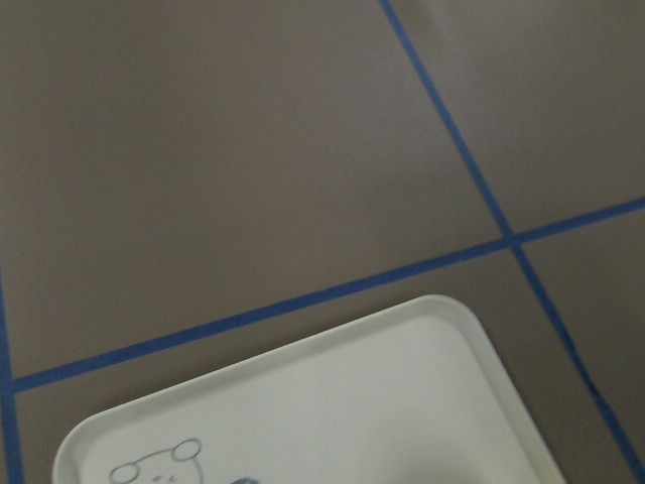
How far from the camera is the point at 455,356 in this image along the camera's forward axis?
302 millimetres

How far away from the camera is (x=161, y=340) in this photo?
300mm

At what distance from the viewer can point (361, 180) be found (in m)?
0.324

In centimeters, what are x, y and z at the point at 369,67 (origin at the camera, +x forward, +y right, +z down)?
(35.0, 3.5, -13.3)

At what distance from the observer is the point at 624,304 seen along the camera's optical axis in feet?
1.055

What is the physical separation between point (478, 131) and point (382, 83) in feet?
0.258

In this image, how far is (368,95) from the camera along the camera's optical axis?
1.125ft

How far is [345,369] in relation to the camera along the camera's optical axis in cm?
30.0

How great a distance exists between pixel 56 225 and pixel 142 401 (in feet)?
0.443

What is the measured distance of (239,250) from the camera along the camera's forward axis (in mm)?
312

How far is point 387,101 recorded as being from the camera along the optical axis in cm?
34.2

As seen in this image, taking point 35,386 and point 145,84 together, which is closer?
point 35,386

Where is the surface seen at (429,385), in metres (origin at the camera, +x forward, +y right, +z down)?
(0.297, 0.068, 0.089)

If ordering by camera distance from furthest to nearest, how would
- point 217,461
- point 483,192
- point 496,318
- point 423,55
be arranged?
point 423,55
point 483,192
point 496,318
point 217,461

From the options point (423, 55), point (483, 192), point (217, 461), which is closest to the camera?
point (217, 461)

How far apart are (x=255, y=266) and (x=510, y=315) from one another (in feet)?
0.567

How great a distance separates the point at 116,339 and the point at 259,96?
195 mm

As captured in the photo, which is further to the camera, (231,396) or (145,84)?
(145,84)

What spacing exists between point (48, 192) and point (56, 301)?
7.9cm

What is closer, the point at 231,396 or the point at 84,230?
the point at 231,396

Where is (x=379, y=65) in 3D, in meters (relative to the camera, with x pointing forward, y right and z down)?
(0.351, 0.042, -0.134)

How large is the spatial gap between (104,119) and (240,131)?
0.332 feet

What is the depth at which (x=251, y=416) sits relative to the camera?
29.1 centimetres
